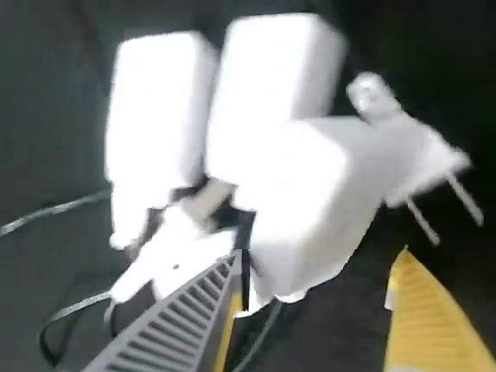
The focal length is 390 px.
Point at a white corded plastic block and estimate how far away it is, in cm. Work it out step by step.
Pixel: (281, 60)
Opposite edges: (217, 87), (329, 110)
Span in pixels = √((329 − 217)² + (110 − 87)²) = 114 px
Actual span ≈ 3.8 cm
Depth = focal length × actual span ÷ span in pixels = 390 × 3.8 ÷ 114 = 13.0 cm
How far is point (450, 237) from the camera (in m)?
0.117
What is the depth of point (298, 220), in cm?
11.1
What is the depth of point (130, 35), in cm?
16.7
